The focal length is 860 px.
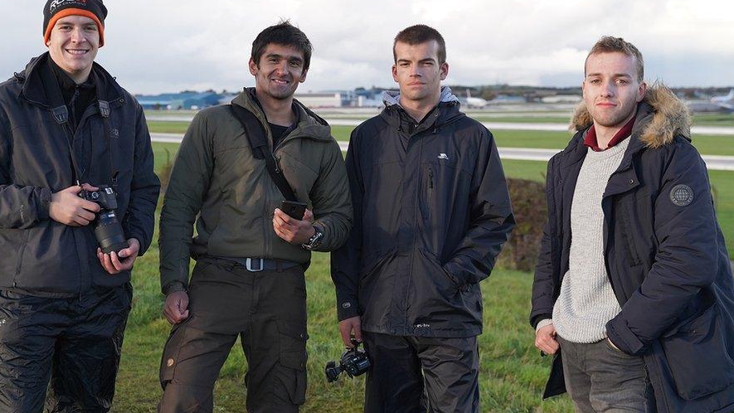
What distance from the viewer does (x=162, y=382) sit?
3955 millimetres

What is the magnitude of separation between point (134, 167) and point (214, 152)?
1.24 ft

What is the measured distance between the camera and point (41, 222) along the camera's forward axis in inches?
140

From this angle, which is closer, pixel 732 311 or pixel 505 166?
pixel 732 311

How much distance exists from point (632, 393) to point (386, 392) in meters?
1.28

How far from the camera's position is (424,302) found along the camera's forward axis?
398 cm

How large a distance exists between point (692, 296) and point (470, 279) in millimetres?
1133

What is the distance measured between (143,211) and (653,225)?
223 cm

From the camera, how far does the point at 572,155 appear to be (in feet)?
12.0

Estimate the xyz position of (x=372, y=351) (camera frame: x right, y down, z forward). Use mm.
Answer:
(28, 705, 4167)

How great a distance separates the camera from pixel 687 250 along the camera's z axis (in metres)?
3.15

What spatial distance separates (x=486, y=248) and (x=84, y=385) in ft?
6.43

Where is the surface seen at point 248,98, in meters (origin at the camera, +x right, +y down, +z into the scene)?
(-0.57, -0.52, 4.10)

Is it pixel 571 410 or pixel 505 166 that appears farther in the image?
pixel 505 166

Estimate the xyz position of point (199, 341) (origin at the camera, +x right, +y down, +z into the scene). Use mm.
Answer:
(-778, 626, 3961)

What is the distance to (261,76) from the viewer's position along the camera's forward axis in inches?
162

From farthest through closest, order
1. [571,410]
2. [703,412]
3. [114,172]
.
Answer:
[571,410], [114,172], [703,412]

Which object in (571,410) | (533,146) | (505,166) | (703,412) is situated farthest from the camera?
(533,146)

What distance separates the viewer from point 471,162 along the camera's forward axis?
13.5 feet

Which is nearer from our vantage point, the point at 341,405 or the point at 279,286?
the point at 279,286

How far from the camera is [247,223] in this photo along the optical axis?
3.99m

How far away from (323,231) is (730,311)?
68.9 inches

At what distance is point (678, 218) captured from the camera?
125 inches
